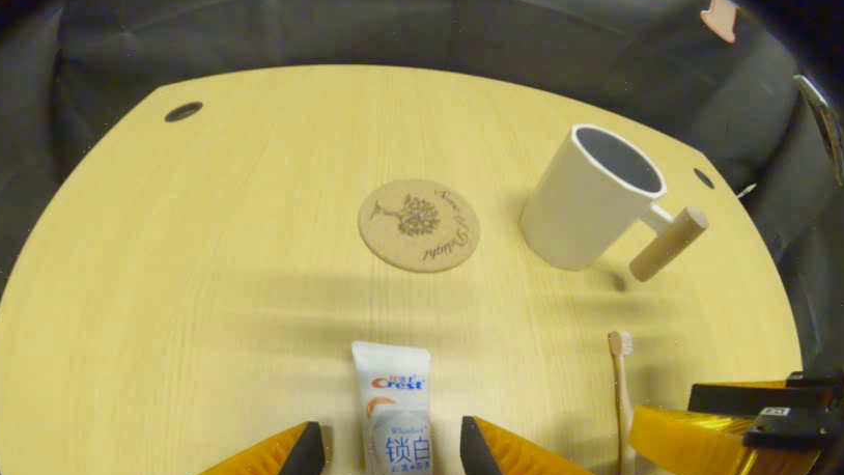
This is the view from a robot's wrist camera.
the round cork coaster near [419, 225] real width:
88 mm.
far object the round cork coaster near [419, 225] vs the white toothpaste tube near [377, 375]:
The round cork coaster.
